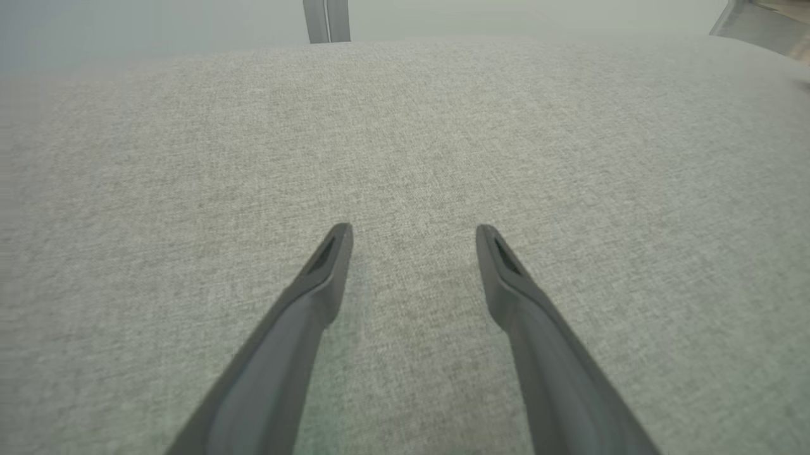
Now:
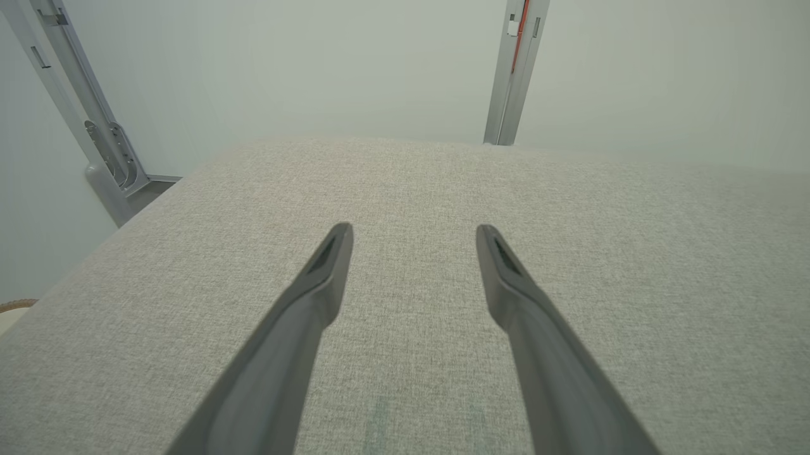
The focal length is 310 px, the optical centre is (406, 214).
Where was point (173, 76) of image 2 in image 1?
out of view
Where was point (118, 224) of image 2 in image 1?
out of view
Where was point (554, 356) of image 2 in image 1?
on the gripper
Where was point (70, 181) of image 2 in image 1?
out of view
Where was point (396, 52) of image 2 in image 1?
out of view
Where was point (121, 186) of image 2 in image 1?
out of view
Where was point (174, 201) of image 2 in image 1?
out of view
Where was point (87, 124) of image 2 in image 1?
out of view
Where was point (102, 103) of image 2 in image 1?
out of view
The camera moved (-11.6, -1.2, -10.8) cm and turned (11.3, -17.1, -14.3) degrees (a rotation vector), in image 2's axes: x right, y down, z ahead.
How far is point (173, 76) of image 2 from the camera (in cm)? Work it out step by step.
Same point in image 1: out of view, so can't triangulate
Depth by eye ≈ 71.2 cm
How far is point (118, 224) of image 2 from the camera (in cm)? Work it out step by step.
Same point in image 1: out of view, so can't triangulate
Depth by eye ≈ 63.8 cm
